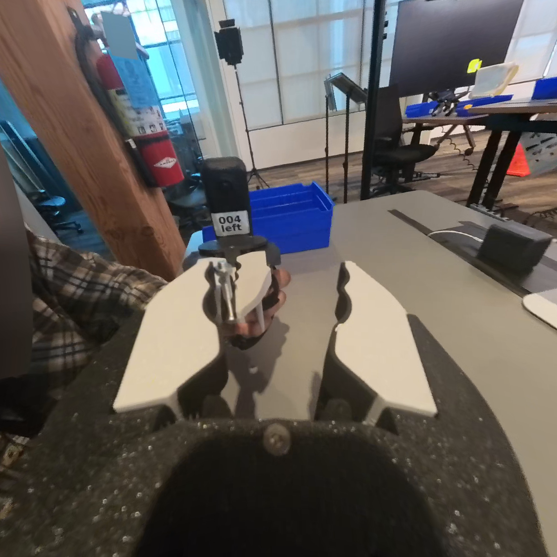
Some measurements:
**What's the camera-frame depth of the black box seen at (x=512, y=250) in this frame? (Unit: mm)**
392 mm

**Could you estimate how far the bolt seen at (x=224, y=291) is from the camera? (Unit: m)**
0.15 m

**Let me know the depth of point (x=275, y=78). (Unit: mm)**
4108 mm

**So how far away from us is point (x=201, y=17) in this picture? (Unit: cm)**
336 cm

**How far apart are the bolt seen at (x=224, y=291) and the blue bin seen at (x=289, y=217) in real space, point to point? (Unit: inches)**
15 in

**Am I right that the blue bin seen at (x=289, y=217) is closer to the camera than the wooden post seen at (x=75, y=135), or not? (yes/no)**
yes

